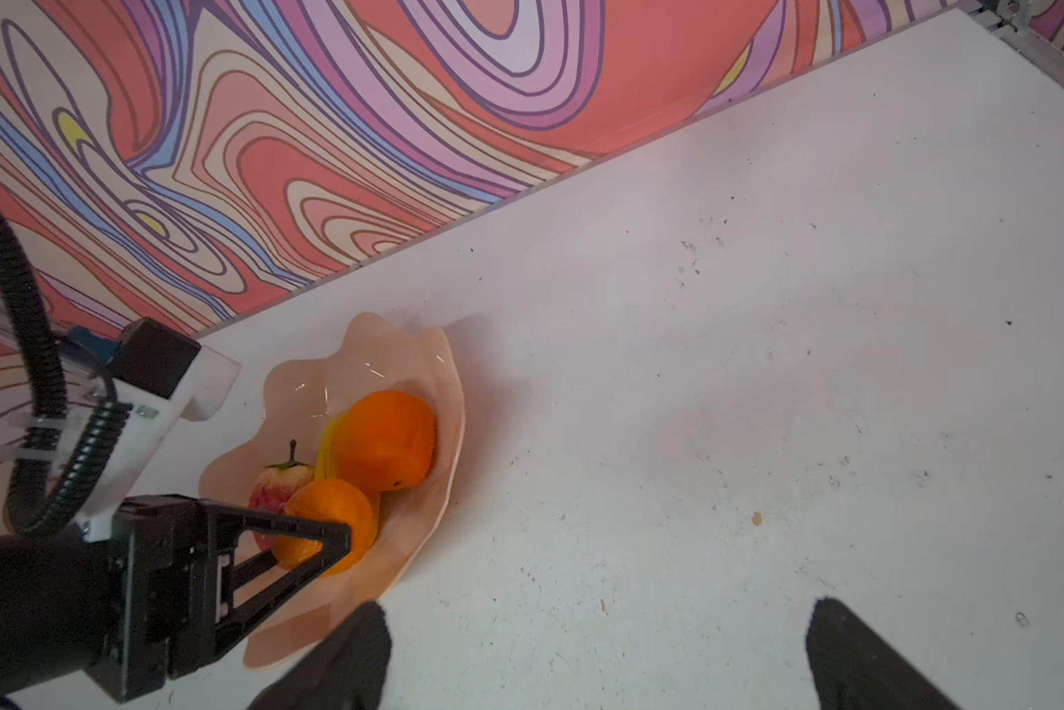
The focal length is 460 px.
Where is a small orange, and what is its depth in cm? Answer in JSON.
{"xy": [386, 427], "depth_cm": 34.1}
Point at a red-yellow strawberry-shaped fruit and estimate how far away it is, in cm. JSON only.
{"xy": [284, 476], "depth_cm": 36.9}
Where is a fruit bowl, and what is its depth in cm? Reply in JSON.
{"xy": [381, 358], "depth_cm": 42.2}
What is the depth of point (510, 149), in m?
0.53
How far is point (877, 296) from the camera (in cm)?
32.9
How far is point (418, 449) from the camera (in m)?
0.35
